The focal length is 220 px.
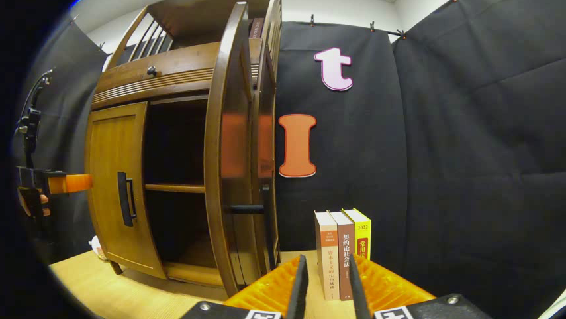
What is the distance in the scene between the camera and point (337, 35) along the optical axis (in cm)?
100.7

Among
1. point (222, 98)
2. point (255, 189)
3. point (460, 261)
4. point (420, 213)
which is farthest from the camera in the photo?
point (420, 213)

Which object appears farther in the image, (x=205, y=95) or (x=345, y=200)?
(x=345, y=200)

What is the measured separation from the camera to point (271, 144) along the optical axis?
66.2 cm

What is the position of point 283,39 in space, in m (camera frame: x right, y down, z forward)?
(-0.029, -0.748, 1.000)

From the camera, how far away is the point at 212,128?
0.443 ft

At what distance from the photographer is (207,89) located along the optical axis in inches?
16.58

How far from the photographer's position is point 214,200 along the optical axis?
0.133 m

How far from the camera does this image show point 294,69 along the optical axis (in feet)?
3.193

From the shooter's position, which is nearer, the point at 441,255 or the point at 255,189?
the point at 255,189

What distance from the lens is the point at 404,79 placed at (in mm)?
930

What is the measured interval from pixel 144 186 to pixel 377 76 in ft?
3.716

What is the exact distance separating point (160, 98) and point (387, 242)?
1.104m

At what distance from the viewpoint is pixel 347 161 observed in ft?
3.008

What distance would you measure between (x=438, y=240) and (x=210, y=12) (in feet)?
4.871

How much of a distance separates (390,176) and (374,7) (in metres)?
2.173

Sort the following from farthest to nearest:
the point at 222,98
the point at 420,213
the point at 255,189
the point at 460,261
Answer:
the point at 420,213 → the point at 460,261 → the point at 255,189 → the point at 222,98

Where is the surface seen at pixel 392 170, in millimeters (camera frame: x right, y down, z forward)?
(510, 59, 893)

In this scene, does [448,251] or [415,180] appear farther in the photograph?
[415,180]

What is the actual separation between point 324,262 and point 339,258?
40mm

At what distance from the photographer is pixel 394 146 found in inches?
35.54

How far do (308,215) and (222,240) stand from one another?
82.2 centimetres

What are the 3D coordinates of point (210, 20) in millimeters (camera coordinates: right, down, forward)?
(-373, -696, 727)
